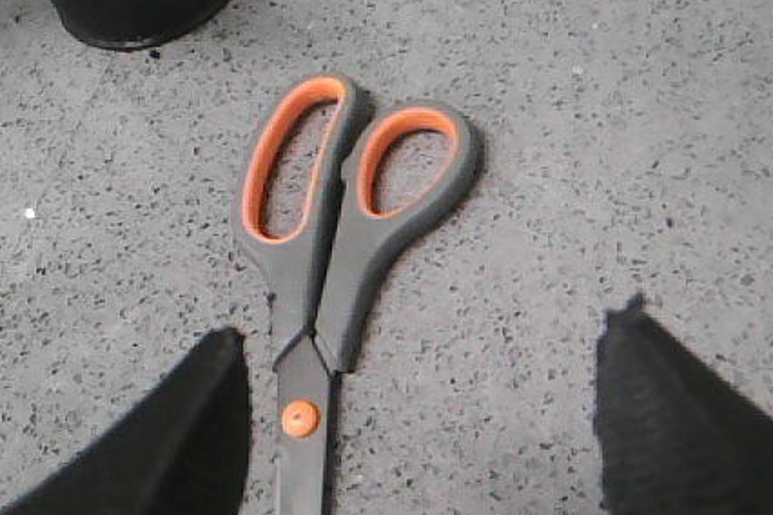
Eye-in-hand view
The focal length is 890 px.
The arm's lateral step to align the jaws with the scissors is 3.0 centimetres left.
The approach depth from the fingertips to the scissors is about 14.3 centimetres.
